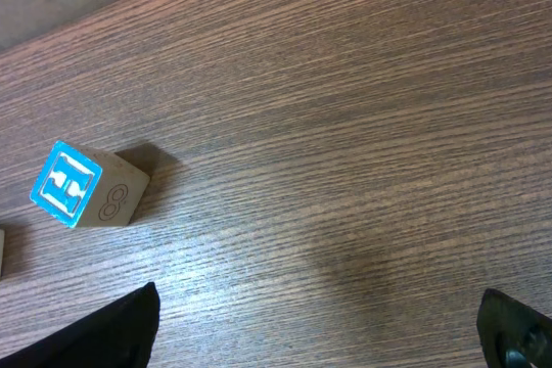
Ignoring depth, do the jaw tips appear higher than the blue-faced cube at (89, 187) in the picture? no
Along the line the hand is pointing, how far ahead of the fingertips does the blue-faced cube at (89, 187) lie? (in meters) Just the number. 0.055
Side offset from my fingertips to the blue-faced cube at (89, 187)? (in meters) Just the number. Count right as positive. -0.099
